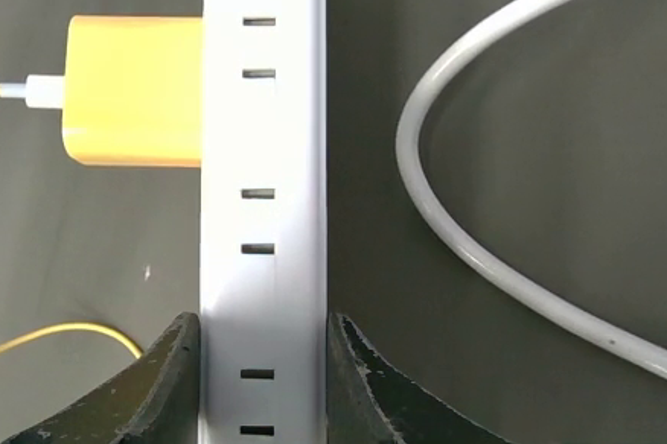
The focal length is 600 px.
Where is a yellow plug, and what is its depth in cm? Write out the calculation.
Position in the image: (131, 91)
Opposite edges: (130, 164), (132, 16)
Span in the image = sqrt((132 - 130)^2 + (164 - 16)^2) = 148 px
Real span ≈ 4.2 cm
Distance from the camera = focal length * real span / span in the image = 600 * 4.2 / 148 = 17.0 cm
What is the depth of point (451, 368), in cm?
17.9
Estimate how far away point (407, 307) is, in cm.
18.9
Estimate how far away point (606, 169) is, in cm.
15.5
